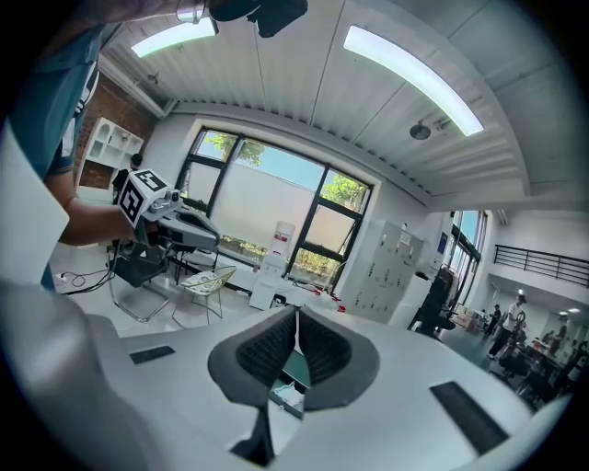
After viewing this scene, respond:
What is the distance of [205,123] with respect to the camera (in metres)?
2.23

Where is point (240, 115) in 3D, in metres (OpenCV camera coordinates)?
(-1.024, -2.274, 2.025)

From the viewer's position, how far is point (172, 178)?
2.25m

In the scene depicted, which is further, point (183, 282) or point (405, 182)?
point (405, 182)

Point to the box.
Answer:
(294, 370)

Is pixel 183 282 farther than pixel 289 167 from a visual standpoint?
No

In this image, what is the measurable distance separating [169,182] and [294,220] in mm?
2789

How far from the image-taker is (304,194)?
104.09 inches

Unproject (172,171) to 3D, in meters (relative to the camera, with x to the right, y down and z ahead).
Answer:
(-2.546, -1.347, 2.174)

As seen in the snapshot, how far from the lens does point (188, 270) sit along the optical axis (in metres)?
2.24

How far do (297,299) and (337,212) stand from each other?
1.84 metres

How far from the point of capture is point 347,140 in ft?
6.88

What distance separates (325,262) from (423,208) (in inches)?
100.35

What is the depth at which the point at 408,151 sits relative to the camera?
1.62 meters

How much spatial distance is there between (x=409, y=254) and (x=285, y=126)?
3.04 m

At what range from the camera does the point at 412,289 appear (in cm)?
194.0

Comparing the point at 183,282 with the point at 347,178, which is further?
the point at 347,178

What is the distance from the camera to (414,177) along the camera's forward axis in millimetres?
2102
